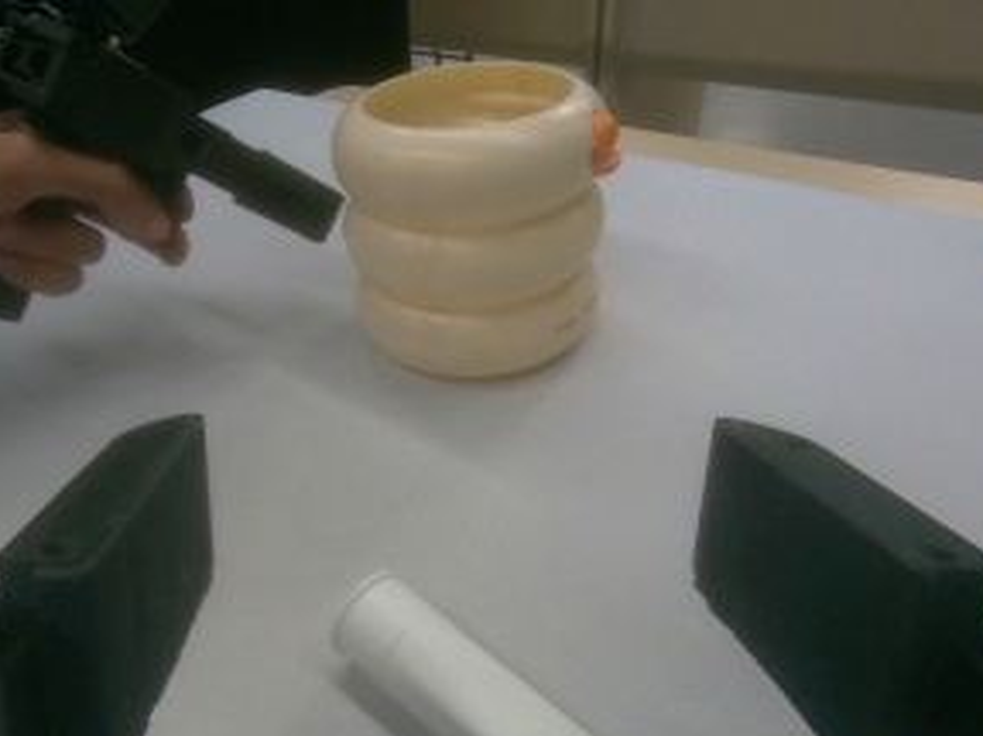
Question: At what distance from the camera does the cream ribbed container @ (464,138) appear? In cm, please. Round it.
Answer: Depth: 24 cm.

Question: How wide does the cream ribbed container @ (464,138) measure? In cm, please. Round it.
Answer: Around 10 cm, I'd say.

